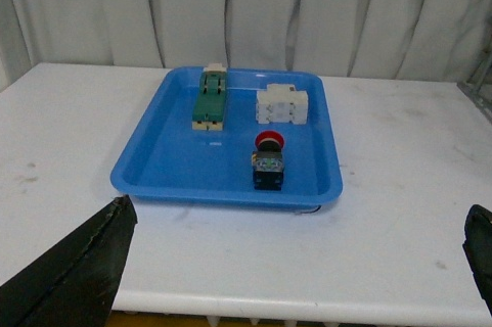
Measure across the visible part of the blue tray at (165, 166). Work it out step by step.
True size ≈ 25.7 cm
Edge pixels: (135, 129), (334, 145)
Size in the image = √((334 - 135)² + (145 - 129)²) = 200 px
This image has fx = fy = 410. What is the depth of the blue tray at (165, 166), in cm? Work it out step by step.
Depth = focal length · true size / size in the image = 410 · 25.7 / 200 = 52.7 cm
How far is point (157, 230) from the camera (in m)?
0.429
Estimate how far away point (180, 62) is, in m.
0.743
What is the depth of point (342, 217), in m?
0.453
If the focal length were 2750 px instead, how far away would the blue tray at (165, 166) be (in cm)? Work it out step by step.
Depth = focal length · true size / size in the image = 2750 · 25.7 / 200 = 353.4 cm
